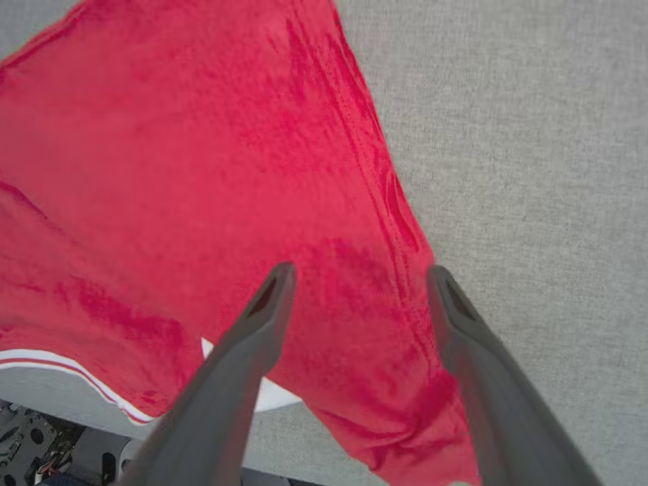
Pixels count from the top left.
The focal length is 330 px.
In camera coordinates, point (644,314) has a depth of 15.4cm.
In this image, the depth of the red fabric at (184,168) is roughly 18.1cm.
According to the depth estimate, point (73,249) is 19.7cm from the camera.
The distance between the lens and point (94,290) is 20.0cm.
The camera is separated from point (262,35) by 17.1cm.
